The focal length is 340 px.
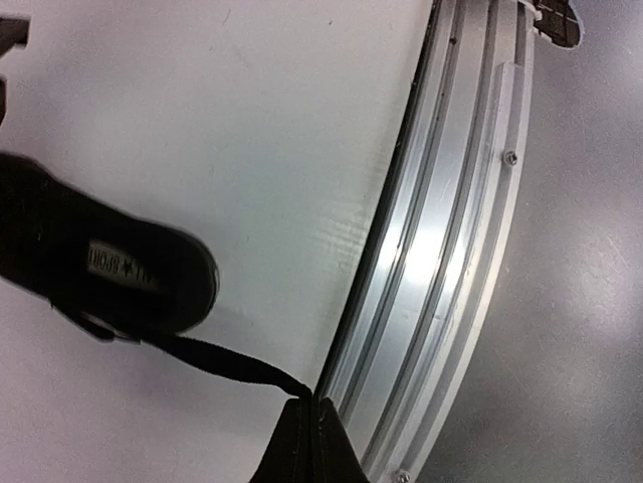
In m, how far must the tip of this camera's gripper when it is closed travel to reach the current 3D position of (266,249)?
0.13

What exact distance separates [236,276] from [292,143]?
0.306ft

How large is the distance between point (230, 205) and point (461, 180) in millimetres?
154

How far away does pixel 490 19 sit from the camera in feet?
0.73

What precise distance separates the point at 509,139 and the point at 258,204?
18.7 cm

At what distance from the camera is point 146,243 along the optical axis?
0.17m

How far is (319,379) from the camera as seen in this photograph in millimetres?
216

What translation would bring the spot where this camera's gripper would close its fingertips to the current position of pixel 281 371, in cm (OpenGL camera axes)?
(-2.1, -3.8, -12.0)

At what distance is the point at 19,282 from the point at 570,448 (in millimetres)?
476

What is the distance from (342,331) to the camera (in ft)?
0.71

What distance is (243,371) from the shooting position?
0.694 feet

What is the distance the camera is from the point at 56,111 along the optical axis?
20.6 cm

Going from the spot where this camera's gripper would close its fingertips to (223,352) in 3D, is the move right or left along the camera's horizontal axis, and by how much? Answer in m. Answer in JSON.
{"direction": "left", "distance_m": 0.059}

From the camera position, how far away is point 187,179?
213 millimetres

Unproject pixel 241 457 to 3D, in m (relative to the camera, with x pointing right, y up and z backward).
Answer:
(-0.052, -0.161, -0.209)

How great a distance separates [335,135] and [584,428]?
0.35 meters

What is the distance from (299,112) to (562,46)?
0.844ft

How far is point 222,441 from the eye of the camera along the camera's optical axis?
20.9 centimetres

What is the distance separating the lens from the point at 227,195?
21.4 cm

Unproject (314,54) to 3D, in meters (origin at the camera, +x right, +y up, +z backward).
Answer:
(0.001, 0.129, -0.221)

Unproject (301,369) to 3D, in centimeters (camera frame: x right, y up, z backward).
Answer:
(-0.7, -8.9, -21.5)

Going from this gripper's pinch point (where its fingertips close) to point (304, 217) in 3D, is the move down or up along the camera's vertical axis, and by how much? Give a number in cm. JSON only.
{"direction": "up", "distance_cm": 6.3}
